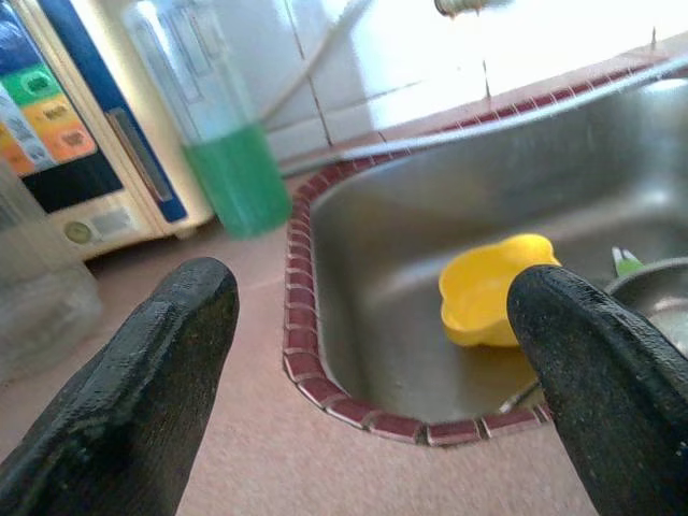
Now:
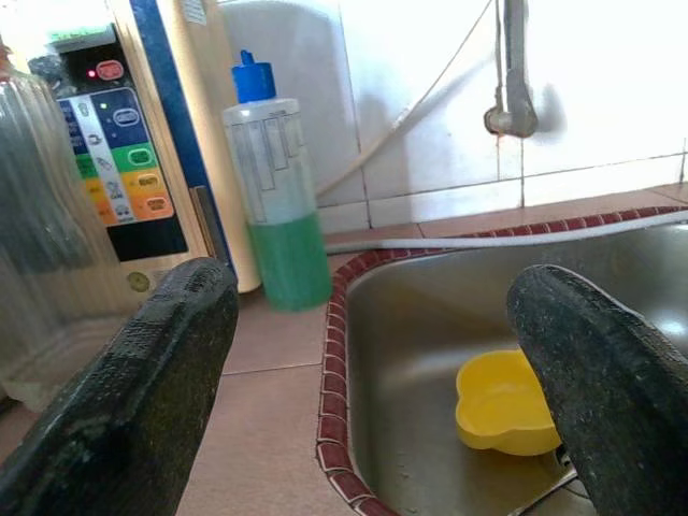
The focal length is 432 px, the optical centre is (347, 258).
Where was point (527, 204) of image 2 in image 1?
[493, 94]
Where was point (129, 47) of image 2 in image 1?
out of view
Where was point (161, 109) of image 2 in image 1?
[45, 18]
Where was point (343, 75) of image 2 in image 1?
out of view
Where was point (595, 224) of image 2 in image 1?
[565, 97]
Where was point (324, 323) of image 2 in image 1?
[285, 240]
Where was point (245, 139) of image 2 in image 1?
[154, 42]
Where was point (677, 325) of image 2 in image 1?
[660, 193]
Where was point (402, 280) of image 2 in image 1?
[369, 190]
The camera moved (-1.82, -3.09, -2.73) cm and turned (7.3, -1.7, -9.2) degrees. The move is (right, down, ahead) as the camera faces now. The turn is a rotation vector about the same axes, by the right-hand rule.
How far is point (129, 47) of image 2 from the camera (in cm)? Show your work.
Same point in image 1: out of view, so can't triangulate
Depth by eye ≈ 29.8 cm
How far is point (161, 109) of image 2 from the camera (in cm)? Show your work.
Same point in image 1: (45, 18)
Lens distortion: small
Without the rotation = (45, 18) rotated by (-7.3, 1.7, 9.2) degrees = (116, 49)
Parallax in y = 49 − 109 = -60 px
Pixels from centre = 49 − 258 = -209 px
Depth = (focal length × move down − pixels from centre × move ahead) ÷ parallax = (432 × (-3.09) − (-209) × (-2.73)) ÷ (-60) = (-1334.88 − 570.57) ÷ (-60) = -1905.45 ÷ (-60) = 31.8 cm
